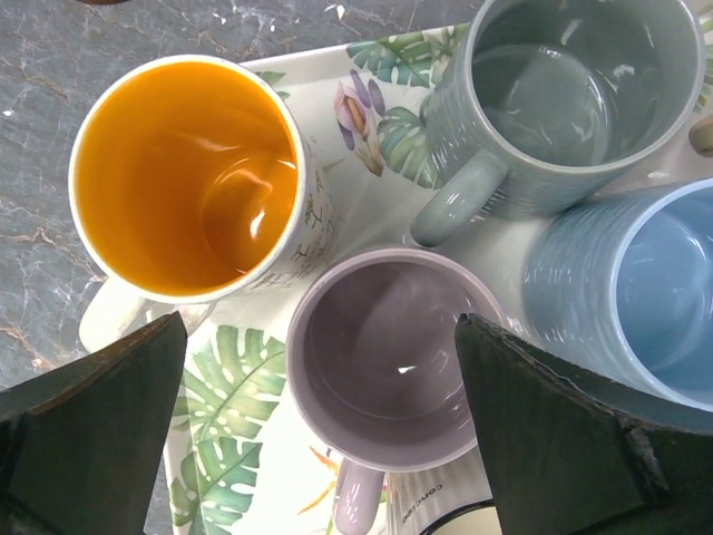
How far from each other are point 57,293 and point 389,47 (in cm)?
25.3

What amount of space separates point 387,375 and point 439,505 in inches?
3.81

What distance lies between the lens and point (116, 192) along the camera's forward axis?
0.181 meters

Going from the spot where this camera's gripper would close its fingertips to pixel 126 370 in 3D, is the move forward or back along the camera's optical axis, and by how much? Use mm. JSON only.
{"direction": "back", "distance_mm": 48}

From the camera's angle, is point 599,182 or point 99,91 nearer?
point 599,182

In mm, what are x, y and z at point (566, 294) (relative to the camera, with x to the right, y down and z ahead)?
(95, 12, 224)

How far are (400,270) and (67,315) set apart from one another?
21.0 cm

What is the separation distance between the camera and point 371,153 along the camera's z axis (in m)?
0.284

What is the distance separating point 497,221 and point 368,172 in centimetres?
7.9

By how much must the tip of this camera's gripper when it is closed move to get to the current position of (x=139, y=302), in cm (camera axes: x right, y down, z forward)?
(-7.0, -0.4, 2.7)

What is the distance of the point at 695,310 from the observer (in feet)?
0.870

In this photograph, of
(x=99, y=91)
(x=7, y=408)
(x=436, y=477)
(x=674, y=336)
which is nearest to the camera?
(x=7, y=408)

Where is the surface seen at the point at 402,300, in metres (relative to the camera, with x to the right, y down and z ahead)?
(0.026, 0.019, 0.276)

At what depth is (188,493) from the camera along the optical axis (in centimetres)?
27.8

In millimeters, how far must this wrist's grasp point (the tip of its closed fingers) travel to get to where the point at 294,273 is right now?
66

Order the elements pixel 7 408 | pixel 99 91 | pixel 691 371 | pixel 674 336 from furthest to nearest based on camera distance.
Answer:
pixel 99 91 → pixel 674 336 → pixel 691 371 → pixel 7 408

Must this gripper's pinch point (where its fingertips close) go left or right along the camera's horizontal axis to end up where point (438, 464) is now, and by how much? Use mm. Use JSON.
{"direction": "right", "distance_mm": 43}

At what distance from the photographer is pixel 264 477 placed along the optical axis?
28.2 centimetres

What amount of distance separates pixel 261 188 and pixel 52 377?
19.9 cm

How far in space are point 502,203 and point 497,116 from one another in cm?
6.7

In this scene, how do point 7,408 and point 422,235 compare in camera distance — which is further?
point 422,235

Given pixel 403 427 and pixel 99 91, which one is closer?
pixel 403 427

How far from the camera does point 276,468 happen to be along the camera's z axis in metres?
0.281

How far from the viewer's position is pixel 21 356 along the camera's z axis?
0.291m

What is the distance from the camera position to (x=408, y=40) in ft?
0.910

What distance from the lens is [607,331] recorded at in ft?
0.638

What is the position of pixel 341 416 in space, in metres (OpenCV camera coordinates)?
(-0.007, 0.071, 0.229)
